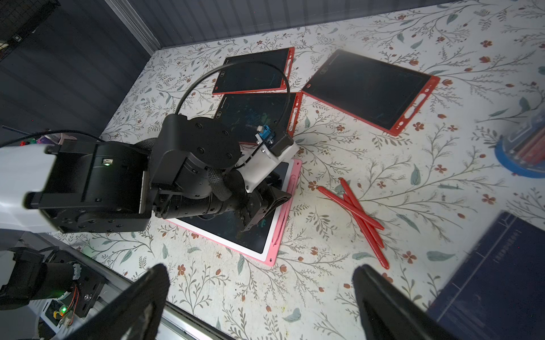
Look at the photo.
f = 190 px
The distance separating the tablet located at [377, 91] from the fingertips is 42 cm.
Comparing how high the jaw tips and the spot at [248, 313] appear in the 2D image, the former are higher.
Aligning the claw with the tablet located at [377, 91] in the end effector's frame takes 23 cm to the right and 4 cm up.
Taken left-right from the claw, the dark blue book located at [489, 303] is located 25 cm to the right.
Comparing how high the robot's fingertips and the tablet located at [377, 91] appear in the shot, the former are lower.
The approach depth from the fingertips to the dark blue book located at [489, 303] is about 7 cm.
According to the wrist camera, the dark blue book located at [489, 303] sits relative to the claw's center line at 14 cm down.
